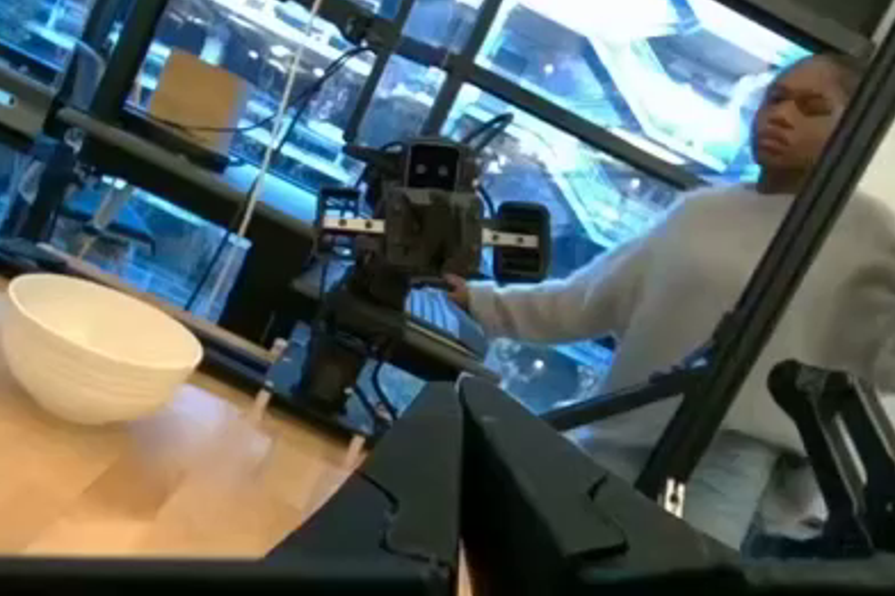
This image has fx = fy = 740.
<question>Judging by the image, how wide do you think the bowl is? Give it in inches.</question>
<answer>5.2 in</answer>
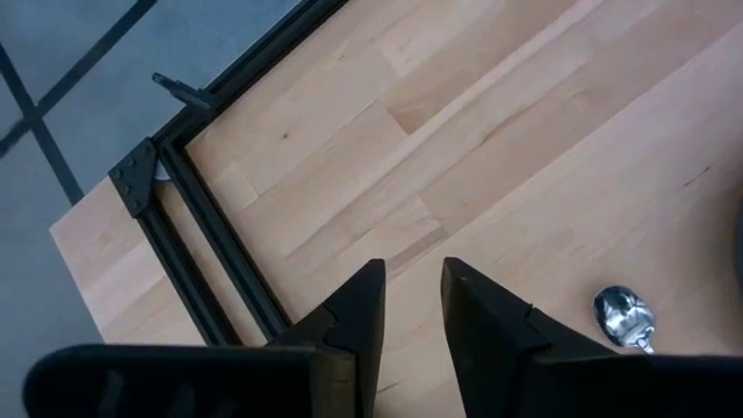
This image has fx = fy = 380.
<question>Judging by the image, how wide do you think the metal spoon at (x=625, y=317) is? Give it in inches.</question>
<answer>2.0 in</answer>
